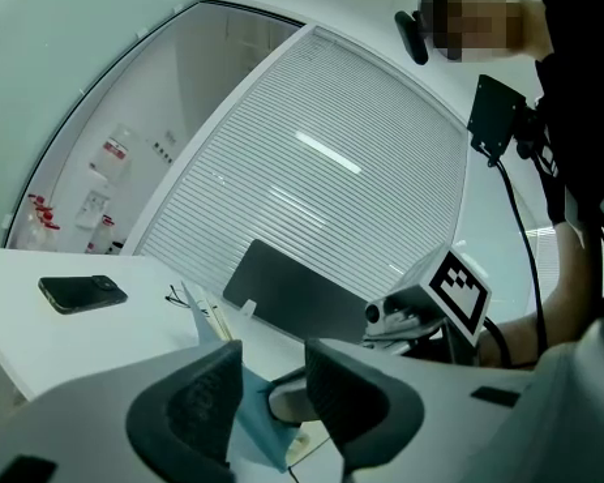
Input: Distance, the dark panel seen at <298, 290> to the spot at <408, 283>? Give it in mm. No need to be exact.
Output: ~547 millimetres.
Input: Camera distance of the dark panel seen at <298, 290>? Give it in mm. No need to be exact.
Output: ~669 millimetres.
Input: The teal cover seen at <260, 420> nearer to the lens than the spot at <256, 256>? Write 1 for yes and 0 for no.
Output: 1
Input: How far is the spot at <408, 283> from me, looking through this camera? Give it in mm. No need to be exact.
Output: ~148 millimetres.
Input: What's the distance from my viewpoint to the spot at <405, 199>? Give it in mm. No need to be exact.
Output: ~877 millimetres.
